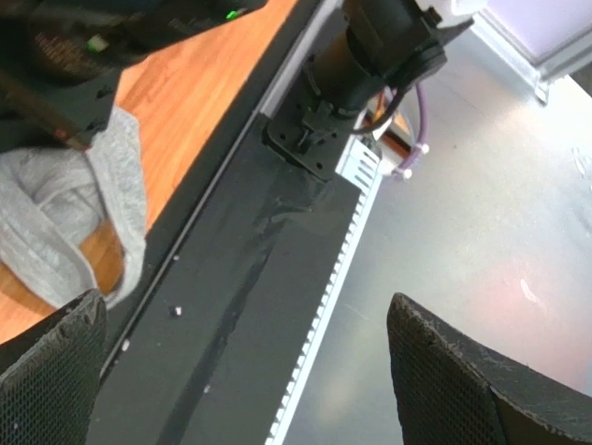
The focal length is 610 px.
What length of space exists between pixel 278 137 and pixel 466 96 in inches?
11.49

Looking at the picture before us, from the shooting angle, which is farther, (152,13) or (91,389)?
(152,13)

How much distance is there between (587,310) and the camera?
68.3 centimetres

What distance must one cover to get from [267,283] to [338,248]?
0.259 ft

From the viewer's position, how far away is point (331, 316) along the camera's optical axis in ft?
1.57

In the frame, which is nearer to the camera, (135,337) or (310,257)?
(135,337)

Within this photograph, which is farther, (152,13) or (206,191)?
(206,191)

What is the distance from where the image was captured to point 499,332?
0.59m

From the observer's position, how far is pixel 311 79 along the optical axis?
0.54 metres

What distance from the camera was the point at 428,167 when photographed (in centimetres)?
61.7

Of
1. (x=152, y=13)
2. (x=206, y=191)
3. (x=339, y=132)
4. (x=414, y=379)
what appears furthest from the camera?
(x=339, y=132)

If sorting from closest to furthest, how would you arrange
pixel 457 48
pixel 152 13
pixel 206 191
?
1. pixel 152 13
2. pixel 206 191
3. pixel 457 48

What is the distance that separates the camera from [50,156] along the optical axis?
1.099 feet

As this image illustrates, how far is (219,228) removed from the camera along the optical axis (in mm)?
451

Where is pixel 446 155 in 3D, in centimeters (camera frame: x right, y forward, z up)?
(15.4, 64.0, 6.9)

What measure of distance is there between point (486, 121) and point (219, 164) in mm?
367

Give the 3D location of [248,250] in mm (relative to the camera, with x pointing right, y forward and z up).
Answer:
(-37, 457, -21)

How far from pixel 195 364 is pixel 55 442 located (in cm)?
30.0

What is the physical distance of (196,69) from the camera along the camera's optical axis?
0.50m

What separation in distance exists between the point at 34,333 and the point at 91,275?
0.26 meters

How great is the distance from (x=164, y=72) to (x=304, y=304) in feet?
0.70

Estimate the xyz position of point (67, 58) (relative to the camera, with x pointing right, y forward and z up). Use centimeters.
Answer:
(-9.7, 25.1, 7.0)

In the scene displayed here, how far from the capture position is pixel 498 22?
0.79 meters
